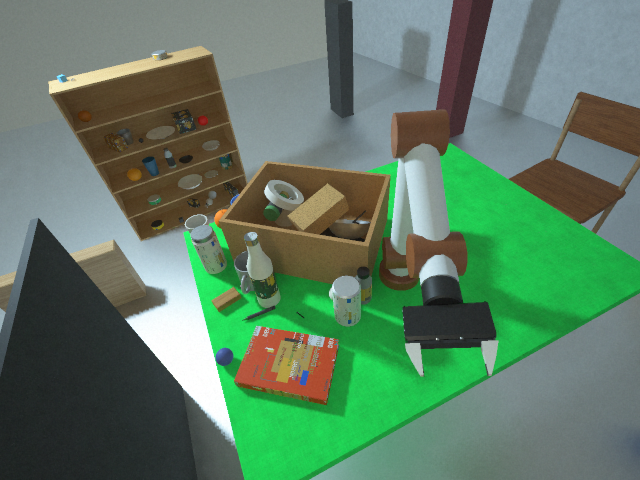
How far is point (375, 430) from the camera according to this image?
673 millimetres

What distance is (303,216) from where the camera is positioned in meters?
0.94

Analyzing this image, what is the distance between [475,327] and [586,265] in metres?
0.64

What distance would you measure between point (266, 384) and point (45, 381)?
45.9 centimetres

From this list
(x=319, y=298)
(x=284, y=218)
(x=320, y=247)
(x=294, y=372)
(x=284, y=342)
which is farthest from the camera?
(x=284, y=218)

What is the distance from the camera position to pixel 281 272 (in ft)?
3.21

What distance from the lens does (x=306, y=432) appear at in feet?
2.23

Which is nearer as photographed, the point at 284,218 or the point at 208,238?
the point at 208,238

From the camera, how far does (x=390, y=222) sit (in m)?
1.10

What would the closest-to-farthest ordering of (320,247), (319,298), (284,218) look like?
(320,247) < (319,298) < (284,218)

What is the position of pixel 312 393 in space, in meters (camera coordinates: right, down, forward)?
(-0.015, 0.317, 0.710)

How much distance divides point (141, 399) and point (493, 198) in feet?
4.47

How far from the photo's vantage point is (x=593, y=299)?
0.84 metres

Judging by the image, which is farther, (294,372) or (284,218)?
(284,218)

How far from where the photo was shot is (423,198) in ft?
2.01

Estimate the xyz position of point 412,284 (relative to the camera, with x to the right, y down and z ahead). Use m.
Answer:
(0.240, 0.116, 0.894)

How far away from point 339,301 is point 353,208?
0.42 metres

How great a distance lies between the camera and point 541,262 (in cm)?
93.8

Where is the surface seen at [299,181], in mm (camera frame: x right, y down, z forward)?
(-66, -188, 1105)

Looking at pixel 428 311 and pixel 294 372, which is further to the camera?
pixel 294 372

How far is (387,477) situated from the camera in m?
1.37

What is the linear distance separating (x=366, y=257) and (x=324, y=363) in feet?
0.85

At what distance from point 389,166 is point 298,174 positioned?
1.390 ft
